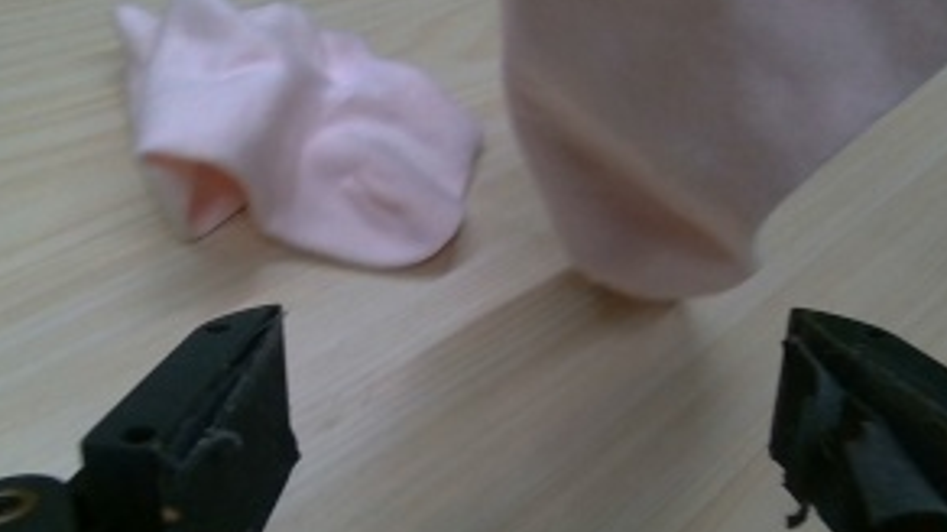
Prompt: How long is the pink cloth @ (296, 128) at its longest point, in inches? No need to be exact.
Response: roughly 4 in

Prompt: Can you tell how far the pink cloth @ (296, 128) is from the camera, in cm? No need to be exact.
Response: roughly 19 cm

